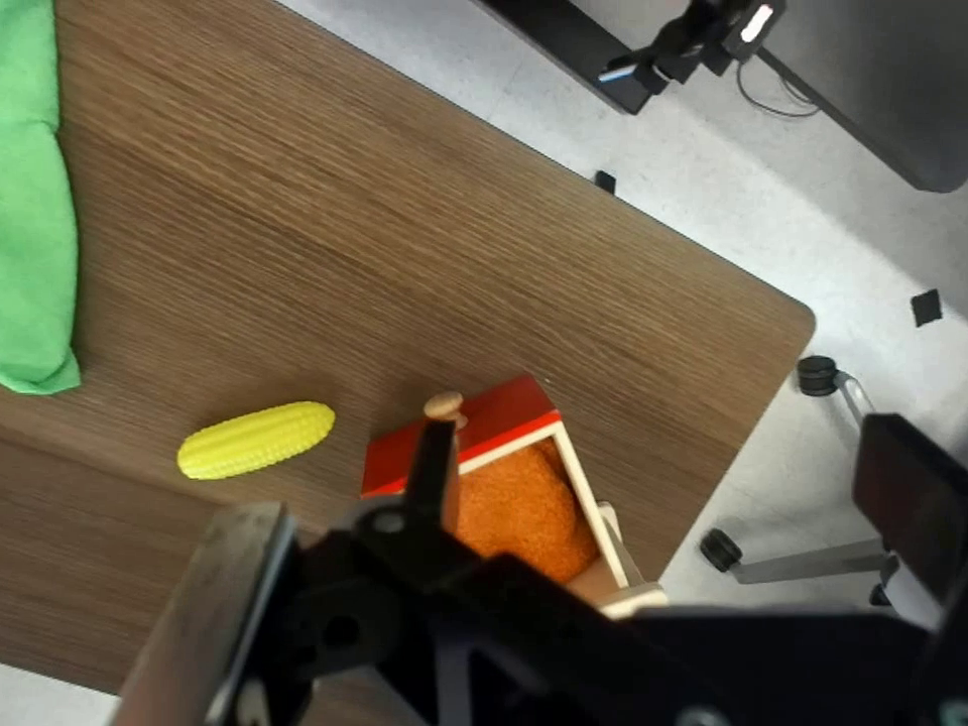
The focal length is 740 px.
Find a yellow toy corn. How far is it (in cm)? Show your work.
Location: (251, 442)
Opposite edges: (178, 466), (334, 414)
Size in the image = √((334 - 178)² + (466 - 414)²) = 164 px
Real size ≈ 9.4 cm
Distance = focal length × real size / size in the image = 740 × 9.4 / 164 = 42.4 cm
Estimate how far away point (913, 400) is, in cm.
145.2
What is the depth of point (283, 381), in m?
0.457
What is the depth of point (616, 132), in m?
1.235
